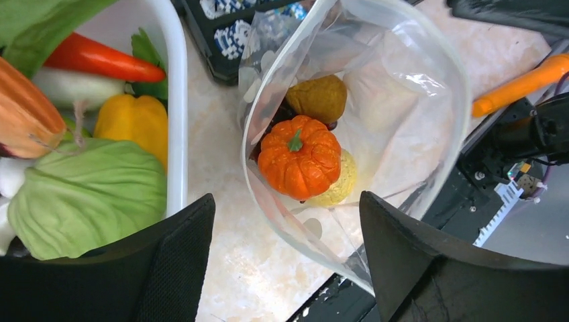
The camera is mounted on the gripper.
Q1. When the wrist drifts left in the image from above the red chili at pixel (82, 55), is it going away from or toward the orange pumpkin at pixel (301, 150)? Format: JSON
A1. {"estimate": "away from"}

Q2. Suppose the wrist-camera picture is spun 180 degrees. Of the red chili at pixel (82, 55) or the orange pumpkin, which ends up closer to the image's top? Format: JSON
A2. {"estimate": "the orange pumpkin"}

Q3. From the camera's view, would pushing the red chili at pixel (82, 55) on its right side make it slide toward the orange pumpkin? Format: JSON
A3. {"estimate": "no"}

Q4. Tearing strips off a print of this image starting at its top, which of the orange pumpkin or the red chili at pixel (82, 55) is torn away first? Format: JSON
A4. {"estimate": "the red chili"}

